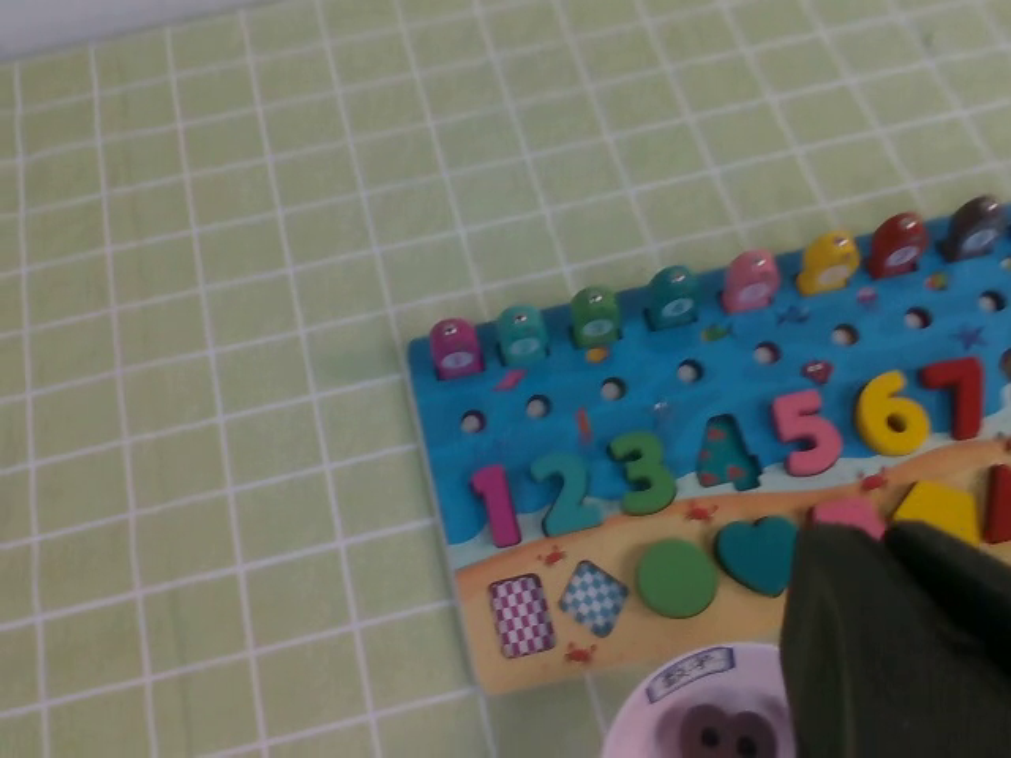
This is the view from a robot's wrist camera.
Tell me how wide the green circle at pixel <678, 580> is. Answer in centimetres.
3.7 centimetres.
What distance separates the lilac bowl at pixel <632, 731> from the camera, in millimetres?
389 millimetres.
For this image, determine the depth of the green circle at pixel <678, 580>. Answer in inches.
17.2 inches.
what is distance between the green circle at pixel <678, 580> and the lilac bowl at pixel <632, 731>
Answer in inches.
3.0 inches.
